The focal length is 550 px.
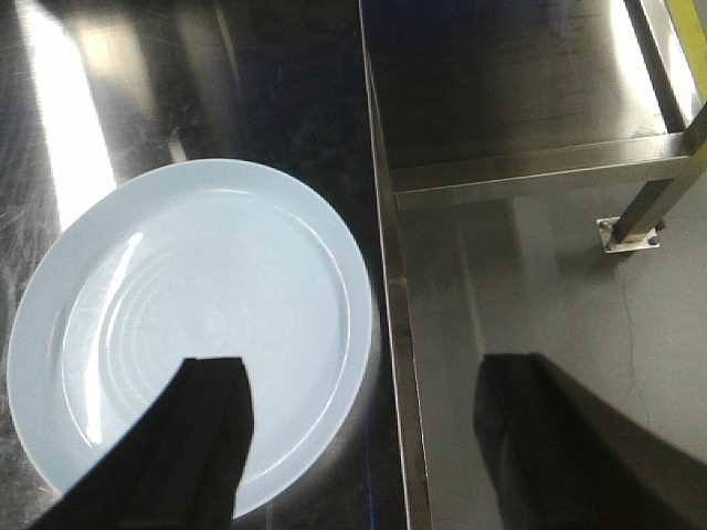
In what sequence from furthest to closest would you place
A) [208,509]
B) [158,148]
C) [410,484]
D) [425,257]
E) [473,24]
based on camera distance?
[425,257] → [473,24] → [158,148] → [410,484] → [208,509]

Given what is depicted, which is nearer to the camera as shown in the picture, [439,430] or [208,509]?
[208,509]

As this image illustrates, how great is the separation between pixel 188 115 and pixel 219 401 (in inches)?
11.18

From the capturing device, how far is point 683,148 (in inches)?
28.16

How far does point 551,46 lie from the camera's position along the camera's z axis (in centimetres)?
83.3

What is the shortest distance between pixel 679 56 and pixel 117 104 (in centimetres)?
75.6

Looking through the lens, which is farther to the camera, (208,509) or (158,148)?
(158,148)

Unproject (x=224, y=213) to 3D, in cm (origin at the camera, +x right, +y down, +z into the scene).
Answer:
(-7.0, -1.9, 30.1)

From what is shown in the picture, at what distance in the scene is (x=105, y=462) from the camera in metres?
0.081

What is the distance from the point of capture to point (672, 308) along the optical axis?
1.028m

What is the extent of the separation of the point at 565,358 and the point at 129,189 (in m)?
0.920

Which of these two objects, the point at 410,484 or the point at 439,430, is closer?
the point at 410,484

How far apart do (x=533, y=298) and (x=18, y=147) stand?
36.81 inches

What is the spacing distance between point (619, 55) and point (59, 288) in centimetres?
80.4

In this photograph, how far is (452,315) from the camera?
109.5 centimetres

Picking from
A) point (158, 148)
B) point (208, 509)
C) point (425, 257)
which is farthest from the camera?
point (425, 257)

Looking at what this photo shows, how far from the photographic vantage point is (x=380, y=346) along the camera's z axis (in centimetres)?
27.1

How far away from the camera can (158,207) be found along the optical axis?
1.000 feet

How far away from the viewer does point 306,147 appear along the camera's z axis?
32.2 centimetres

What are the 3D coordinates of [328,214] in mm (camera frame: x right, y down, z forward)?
(-13, -17, 280)

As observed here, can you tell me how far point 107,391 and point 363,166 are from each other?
0.577 feet

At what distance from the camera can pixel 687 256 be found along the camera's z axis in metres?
1.060

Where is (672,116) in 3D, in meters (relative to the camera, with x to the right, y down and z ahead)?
(0.427, -0.178, 0.749)
